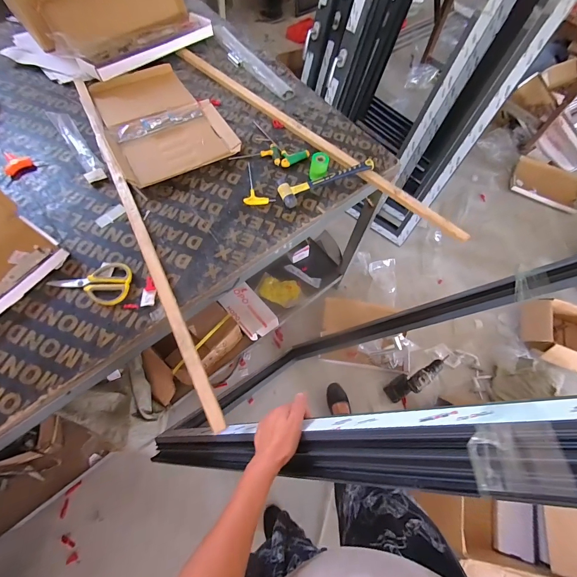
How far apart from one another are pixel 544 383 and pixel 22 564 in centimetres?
215.1

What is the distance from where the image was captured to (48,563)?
1077 mm

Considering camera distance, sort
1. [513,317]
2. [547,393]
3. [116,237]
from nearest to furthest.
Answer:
[116,237], [547,393], [513,317]

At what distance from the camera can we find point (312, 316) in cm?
150.1

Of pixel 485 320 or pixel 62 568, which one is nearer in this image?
pixel 62 568

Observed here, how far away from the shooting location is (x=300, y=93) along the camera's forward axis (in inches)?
38.30

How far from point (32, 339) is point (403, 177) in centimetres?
184.8

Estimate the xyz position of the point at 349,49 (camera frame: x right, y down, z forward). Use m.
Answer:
(0.272, -1.061, 1.365)

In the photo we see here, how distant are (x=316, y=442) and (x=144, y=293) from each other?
446 mm

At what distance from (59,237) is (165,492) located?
1091 millimetres

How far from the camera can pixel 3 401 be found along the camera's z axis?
547mm

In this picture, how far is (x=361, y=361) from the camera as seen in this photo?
1.474 m

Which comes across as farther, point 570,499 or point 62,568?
point 62,568

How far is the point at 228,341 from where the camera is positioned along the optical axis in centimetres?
120.5

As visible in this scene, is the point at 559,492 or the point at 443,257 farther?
the point at 443,257

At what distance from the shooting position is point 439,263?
1773 mm

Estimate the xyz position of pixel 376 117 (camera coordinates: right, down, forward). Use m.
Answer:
(0.625, -1.214, 2.179)

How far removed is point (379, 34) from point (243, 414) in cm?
197.9

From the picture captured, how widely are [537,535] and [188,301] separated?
1613mm

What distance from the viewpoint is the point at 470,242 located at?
1.769 m

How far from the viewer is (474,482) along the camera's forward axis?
0.971ft

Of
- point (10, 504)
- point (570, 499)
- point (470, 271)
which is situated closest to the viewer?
point (570, 499)

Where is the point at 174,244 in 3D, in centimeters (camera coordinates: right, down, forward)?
(-25.9, -10.1, 69.8)
